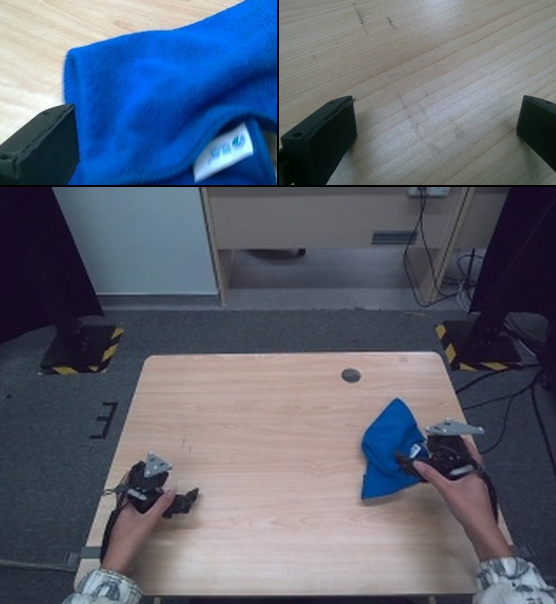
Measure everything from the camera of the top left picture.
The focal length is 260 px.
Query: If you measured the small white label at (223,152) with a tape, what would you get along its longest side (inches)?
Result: 1.3
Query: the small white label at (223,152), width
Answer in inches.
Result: 0.6
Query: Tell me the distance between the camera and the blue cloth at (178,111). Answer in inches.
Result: 5.5
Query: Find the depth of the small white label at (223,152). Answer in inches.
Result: 5.2
